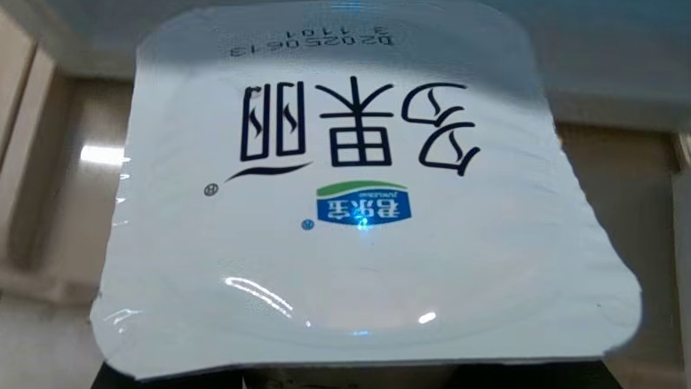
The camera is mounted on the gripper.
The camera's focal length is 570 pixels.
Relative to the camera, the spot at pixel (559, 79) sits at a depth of 28.7 cm.
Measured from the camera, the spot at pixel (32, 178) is 31.2 cm away.
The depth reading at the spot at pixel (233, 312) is 7.7 cm.
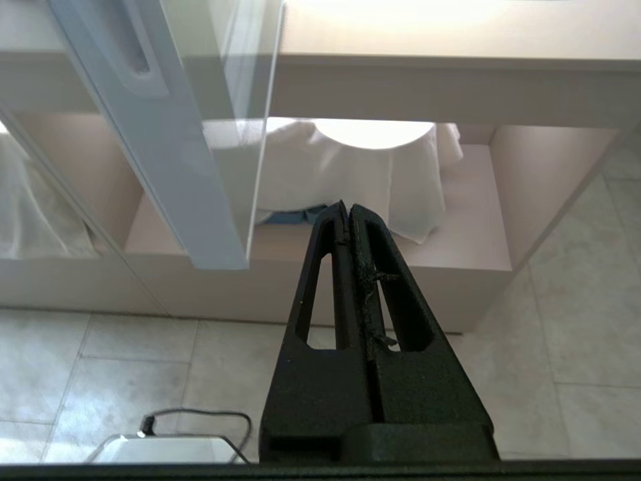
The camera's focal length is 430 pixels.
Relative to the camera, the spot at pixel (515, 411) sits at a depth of 113.9 cm.
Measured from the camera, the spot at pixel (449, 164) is 94.5 cm away.
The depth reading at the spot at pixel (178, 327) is 124.2 cm.
